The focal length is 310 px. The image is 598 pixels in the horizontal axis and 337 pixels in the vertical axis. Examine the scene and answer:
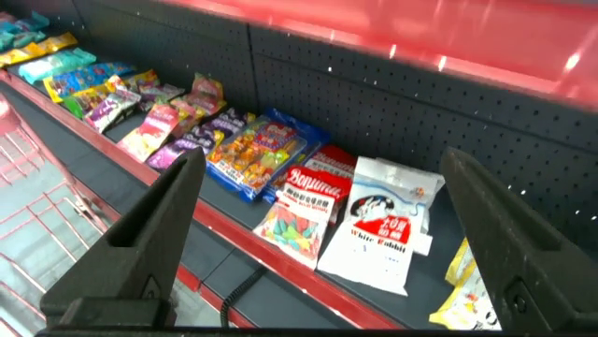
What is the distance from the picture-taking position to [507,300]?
0.084 metres

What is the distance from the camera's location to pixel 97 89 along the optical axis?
89.3 centimetres

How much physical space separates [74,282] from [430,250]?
53.9 cm

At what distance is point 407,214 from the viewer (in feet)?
1.685

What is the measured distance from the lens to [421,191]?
0.543 meters

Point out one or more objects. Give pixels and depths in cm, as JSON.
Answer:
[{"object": "white bag", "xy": [388, 229], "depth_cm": 50.2}]

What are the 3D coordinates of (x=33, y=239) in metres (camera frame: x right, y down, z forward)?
(-0.995, 0.254, 1.142)

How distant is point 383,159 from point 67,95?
34.96 inches

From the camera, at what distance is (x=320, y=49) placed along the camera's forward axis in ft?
1.951

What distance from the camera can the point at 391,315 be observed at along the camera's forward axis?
44.8cm

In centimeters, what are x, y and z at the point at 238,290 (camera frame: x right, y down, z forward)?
(-17.5, 34.6, 88.8)

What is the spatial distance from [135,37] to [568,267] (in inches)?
45.07

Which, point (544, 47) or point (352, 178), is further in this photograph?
point (352, 178)

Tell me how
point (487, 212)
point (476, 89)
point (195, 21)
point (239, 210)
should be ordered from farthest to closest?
point (195, 21)
point (239, 210)
point (476, 89)
point (487, 212)

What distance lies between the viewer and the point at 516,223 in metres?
0.088

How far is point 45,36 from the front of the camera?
4.014 ft

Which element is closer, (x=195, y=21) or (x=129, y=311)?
(x=129, y=311)

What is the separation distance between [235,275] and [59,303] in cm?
92.3
